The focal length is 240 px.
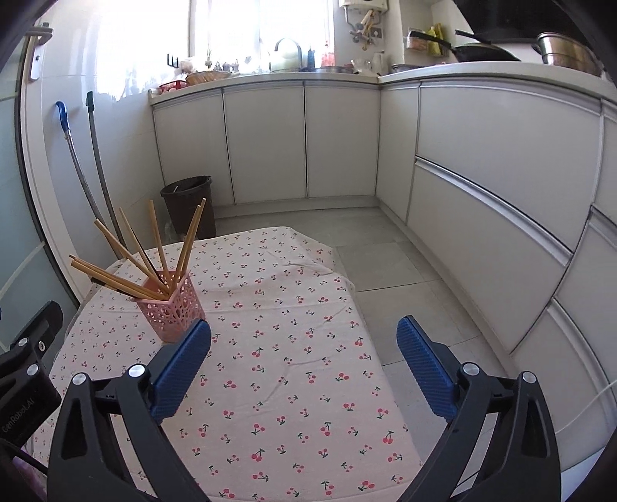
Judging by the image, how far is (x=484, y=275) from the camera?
545mm

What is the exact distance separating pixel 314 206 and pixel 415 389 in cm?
108.1

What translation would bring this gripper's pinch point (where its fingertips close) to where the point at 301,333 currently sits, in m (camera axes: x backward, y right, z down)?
(-0.223, -0.005, 0.084)

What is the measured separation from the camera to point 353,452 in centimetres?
19.5

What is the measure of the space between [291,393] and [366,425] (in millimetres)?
104

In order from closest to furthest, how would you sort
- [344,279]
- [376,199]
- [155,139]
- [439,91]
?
[344,279] → [439,91] → [155,139] → [376,199]

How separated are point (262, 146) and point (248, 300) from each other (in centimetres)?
94.2

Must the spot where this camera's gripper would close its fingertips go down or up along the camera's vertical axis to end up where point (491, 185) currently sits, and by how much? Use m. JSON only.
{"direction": "up", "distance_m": 0.224}

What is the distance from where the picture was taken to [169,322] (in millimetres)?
296

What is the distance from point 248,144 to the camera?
1088 mm

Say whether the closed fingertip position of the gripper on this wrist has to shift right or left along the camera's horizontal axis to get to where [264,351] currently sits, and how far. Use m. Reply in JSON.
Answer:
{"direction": "left", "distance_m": 0.059}

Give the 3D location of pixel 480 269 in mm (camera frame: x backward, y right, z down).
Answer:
(-559, 520, 43)

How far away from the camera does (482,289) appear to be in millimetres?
552

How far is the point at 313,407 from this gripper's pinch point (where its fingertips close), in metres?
0.195

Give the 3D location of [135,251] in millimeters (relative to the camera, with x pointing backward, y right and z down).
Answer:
(-842, -731, -13)

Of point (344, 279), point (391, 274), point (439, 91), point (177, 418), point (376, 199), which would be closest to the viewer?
point (177, 418)

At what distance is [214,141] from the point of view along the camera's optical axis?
105.0 centimetres

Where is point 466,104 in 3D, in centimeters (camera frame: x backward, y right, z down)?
(-47.2, 47.8, -44.5)

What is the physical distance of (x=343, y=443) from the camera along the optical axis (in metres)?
0.206

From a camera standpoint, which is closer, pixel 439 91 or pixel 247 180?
pixel 439 91

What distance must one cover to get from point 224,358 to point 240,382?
0.156 feet

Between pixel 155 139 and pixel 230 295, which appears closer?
pixel 230 295

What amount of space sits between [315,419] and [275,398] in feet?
0.192

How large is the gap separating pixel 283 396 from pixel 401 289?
0.651 meters

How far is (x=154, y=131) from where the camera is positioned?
95.2 centimetres

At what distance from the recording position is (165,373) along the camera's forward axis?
0.067 metres

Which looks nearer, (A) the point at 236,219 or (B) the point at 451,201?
(B) the point at 451,201
